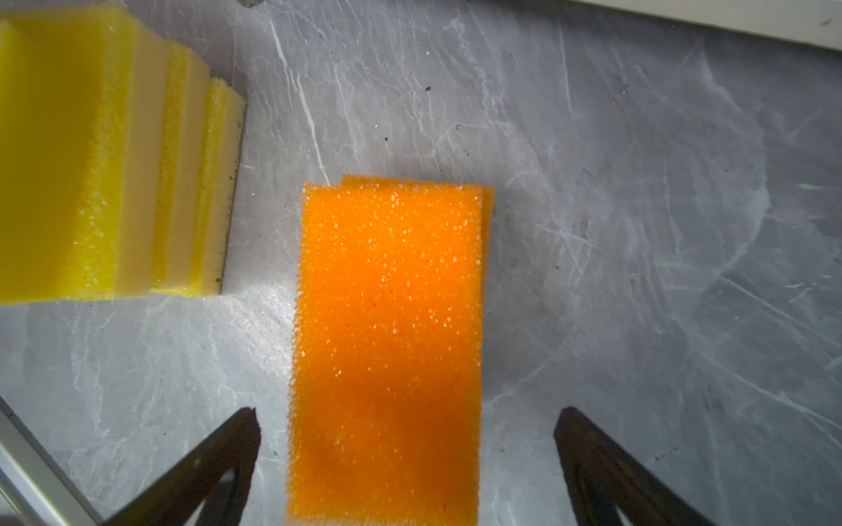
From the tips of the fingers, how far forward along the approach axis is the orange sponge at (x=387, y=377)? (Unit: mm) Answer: 13 millimetres
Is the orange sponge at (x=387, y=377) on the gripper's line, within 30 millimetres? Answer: yes
